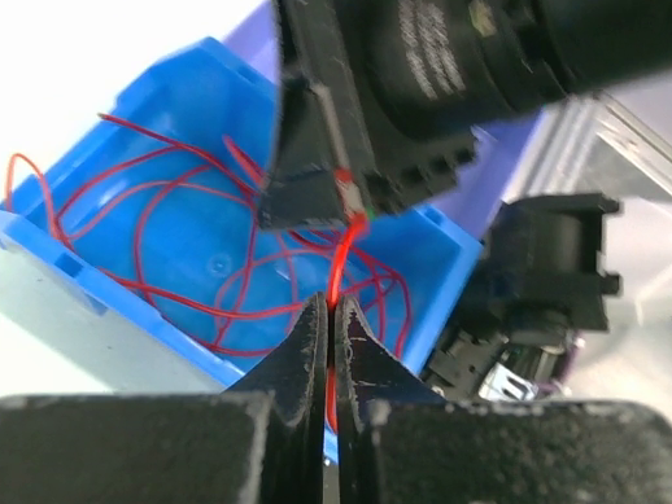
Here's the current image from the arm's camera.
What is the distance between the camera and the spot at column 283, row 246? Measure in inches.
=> 15.0
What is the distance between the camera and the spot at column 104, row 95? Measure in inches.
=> 14.7
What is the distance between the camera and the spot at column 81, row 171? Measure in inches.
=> 12.1
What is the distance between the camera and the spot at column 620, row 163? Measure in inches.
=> 20.6
